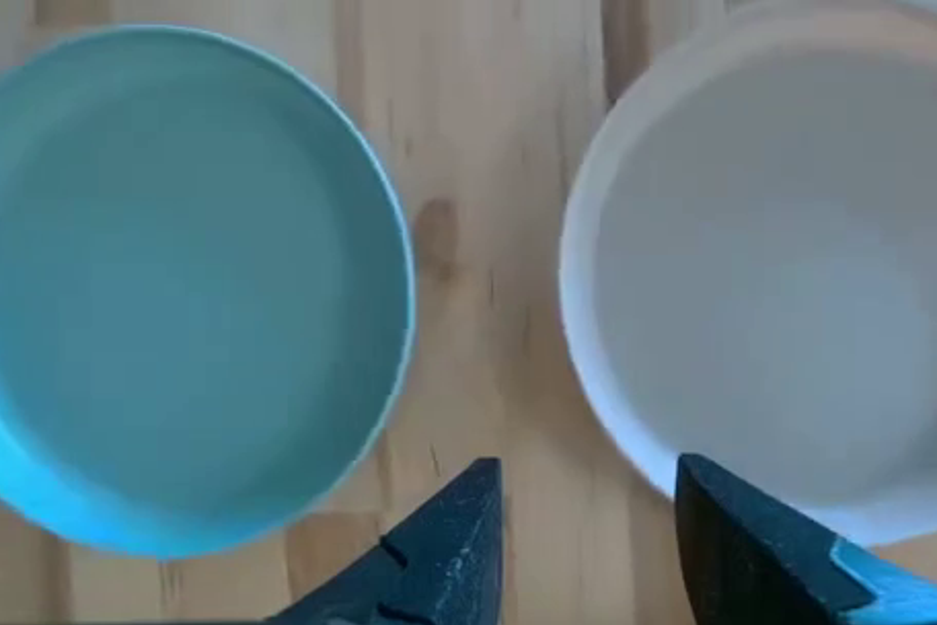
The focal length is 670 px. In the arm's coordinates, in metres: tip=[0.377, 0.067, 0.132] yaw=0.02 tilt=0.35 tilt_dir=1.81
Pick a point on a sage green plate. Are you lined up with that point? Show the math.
Sage green plate: pixel (155, 266)
Where the gripper would land: (590, 418)
Error right in the picture ≈ -0.163 m
Error up in the picture ≈ 0.055 m
Picture right, in the arm's axes = (cos(yaw), sin(yaw)) = (cos(0.02), sin(0.02)) = (1.000, 0.020)
Picture up, in the arm's axes = (-sin(yaw), cos(yaw)) = (-0.020, 1.000)
Move = error right * picture right + error up * picture up = -0.163 * (1.000, 0.020) + 0.055 * (-0.020, 1.000) = (-0.164, 0.052) m
Goal = tip + move = (0.377, 0.067) + (-0.164, 0.052) = (0.213, 0.119) m
Length of the move = sqrt((-0.164)^2 + 0.052^2) = 0.172 m
Lined up (within 0.02 m)? 0.172 >= 0.02, so no
